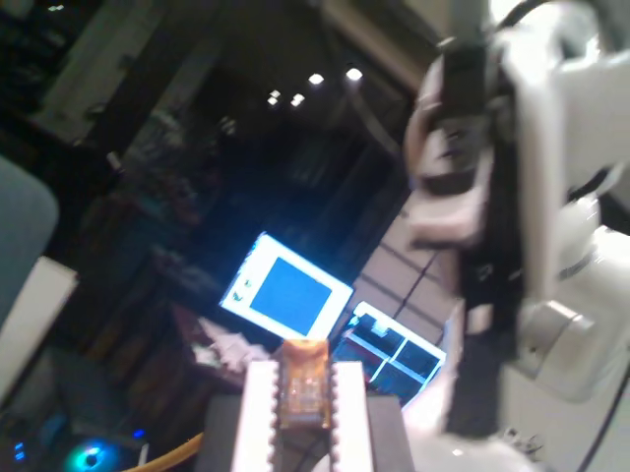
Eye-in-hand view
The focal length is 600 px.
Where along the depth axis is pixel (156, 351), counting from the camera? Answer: Roughly 2.24 m from the viewpoint.
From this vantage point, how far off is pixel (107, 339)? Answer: Its depth is about 2.47 m.
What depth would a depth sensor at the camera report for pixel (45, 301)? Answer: Close to 2.10 m.
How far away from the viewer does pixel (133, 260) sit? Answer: I'd say 2.72 m.
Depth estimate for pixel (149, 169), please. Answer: Around 2.74 m.
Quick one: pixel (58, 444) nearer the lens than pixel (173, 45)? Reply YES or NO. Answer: YES
